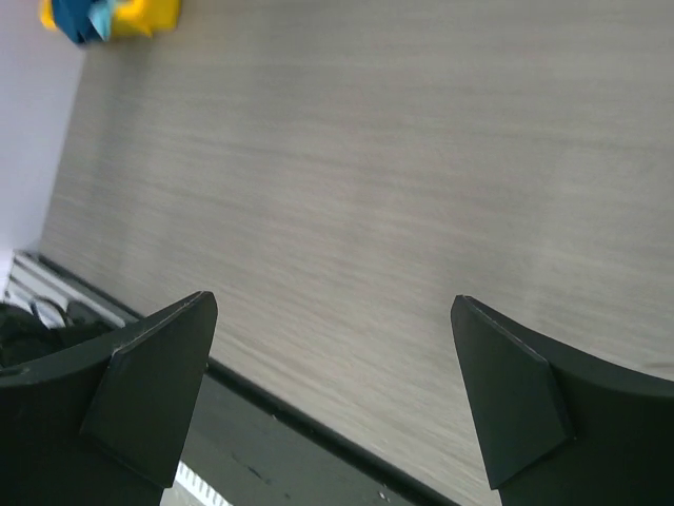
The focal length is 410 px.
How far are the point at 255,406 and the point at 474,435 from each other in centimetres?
21.5

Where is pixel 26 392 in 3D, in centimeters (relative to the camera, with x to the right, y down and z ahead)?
(-4.6, 2.1, 6.1)

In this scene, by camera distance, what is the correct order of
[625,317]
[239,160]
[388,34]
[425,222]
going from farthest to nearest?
[239,160] → [388,34] → [425,222] → [625,317]

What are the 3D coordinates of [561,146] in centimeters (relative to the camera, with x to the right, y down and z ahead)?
(16.1, -7.7, 29.5)

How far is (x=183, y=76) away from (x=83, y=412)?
535 millimetres

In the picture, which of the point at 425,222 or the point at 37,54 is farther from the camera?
the point at 37,54

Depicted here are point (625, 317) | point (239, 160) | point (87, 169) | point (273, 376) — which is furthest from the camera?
point (87, 169)

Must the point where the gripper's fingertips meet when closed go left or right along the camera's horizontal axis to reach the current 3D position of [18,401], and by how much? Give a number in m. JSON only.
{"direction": "left", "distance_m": 0.043}

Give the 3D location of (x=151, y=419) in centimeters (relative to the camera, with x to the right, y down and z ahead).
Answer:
(-4.6, 4.1, 10.1)

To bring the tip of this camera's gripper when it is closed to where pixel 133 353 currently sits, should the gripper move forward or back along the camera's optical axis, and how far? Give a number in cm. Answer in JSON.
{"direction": "back", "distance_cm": 5.8}

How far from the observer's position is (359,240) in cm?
37.1

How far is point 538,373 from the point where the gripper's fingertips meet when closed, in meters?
0.08

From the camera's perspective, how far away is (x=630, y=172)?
27.3 cm

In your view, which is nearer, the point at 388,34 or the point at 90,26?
the point at 388,34

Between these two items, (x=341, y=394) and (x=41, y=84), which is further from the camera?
(x=41, y=84)

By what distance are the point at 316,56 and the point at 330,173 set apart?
4.96 inches

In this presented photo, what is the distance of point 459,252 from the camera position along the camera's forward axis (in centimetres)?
32.5

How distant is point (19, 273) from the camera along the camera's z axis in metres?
0.69

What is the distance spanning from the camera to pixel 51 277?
0.64m

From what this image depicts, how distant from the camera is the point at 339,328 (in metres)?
0.38

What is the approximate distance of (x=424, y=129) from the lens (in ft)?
1.15

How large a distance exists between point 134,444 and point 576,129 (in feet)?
1.05

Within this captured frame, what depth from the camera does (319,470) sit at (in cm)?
37.0

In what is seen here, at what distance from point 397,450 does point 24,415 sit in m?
0.32

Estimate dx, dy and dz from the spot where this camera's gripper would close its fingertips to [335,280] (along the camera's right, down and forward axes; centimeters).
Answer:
(0.0, 0.8, 23.1)

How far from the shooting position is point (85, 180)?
0.62m

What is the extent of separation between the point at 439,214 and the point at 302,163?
0.15 meters
